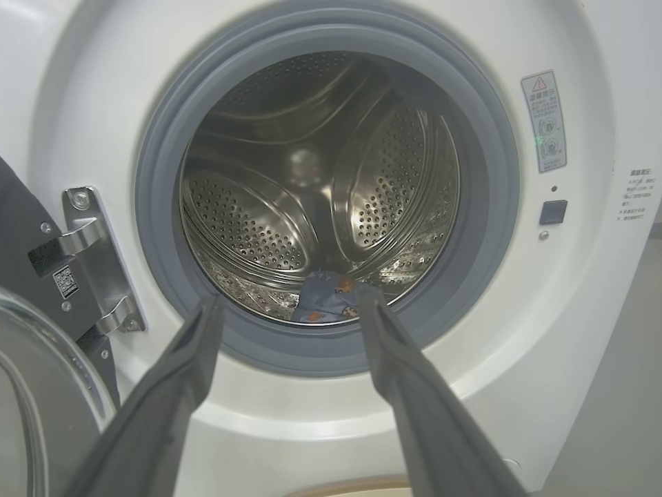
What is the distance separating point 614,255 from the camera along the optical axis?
1.062 ft

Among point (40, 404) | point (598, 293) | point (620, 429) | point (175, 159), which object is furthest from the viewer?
point (620, 429)

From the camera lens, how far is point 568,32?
0.241 m

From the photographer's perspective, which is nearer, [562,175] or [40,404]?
[40,404]

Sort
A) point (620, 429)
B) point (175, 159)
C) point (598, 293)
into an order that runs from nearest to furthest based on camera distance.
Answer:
point (175, 159) < point (598, 293) < point (620, 429)

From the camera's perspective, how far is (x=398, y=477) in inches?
16.61

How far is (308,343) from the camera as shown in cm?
37.3

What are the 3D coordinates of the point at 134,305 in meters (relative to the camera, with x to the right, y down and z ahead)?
(-0.175, 0.051, 0.285)

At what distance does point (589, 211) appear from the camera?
31.0 centimetres

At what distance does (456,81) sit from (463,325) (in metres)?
0.233

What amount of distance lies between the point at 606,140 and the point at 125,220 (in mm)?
389

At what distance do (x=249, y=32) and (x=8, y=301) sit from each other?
199 mm

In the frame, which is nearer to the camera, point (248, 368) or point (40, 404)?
point (40, 404)

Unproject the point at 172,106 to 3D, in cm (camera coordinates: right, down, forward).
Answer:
(-10.9, -9.8, 22.0)

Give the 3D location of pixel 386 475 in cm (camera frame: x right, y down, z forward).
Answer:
(6.7, 27.9, 42.2)

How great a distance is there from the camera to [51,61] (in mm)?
192

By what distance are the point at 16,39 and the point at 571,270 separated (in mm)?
476

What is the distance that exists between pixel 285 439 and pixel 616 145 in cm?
41.2

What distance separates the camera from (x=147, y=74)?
211 mm

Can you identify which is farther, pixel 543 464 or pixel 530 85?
pixel 543 464

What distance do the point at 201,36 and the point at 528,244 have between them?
1.053 feet

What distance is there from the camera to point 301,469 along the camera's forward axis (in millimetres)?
395

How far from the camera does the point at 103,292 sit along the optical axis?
0.862ft
